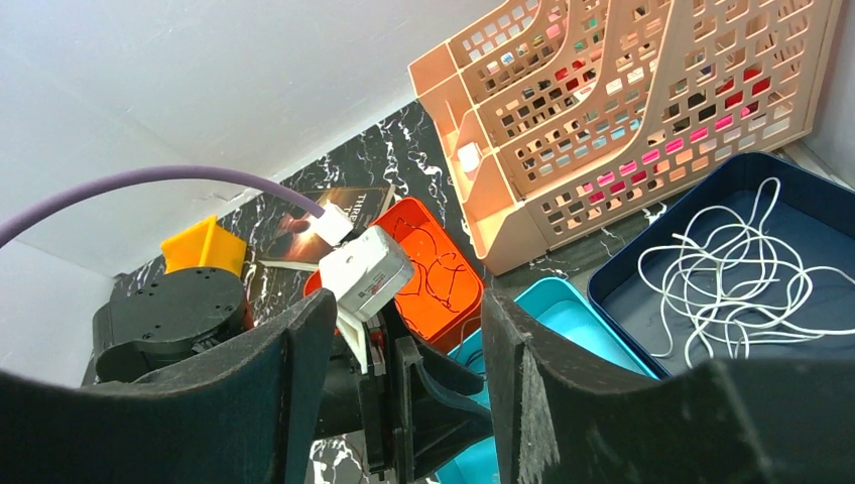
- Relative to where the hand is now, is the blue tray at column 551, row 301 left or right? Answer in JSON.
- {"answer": "right"}
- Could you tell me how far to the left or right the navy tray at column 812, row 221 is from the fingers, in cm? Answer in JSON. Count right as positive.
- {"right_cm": 32.1}
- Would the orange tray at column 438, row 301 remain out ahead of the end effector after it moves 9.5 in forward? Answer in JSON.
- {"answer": false}
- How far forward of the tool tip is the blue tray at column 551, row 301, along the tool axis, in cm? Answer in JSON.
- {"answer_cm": 14.5}
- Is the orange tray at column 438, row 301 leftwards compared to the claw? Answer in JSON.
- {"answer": false}
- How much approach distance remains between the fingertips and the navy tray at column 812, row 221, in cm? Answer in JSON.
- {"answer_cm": 15.4}
